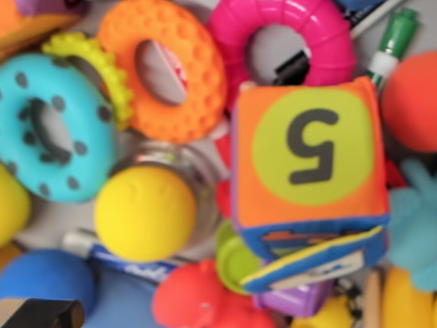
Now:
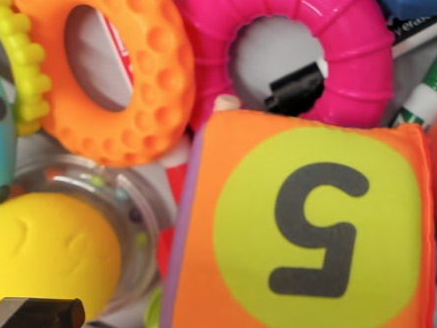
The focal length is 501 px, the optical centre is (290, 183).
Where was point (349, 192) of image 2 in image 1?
[327, 123]
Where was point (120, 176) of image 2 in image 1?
[184, 151]
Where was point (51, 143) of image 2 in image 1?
[135, 136]
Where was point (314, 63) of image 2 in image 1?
[301, 51]
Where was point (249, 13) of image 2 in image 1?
[252, 25]
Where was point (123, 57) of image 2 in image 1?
[176, 69]
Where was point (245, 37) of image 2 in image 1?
[254, 41]
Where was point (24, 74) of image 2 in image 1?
[117, 90]
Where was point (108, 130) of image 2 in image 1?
[175, 117]
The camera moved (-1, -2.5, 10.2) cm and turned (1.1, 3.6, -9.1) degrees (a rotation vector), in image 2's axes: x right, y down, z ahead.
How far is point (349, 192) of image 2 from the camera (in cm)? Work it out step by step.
Match in image 1: (327, 123)
Lens distortion: small
Corrected for the turn = (327, 123) rotated by (-1.1, -3.6, 9.1) degrees = (304, 137)
Shift in y = 137 - 192 = -55 px
Pixels from centre = 137 - 183 = -46 px
Depth = (focal length · move down - pixels from centre · move ahead) / shift = (501 · (-2.5) - (-46) · 10.2) / (-55) = (-1252.5 - (-469.2)) / (-55) = -783.3 / (-55) = 14.2 cm
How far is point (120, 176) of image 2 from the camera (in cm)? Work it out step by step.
Match in image 1: (184, 151)
Lens distortion: small
Corrected for the turn = (184, 151) rotated by (-1.1, -3.6, 9.1) degrees = (157, 141)
Shift in x = 157 - 120 = 37 px
Pixels from centre = 157 - 290 = -133 px
Depth = (focal length · move right - pixels from centre · move ahead) / shift = (501 · (-1) - (-133) · 10.2) / 37 = (-501 - (-1356.6)) / 37 = 855.6 / 37 = 23.1 cm
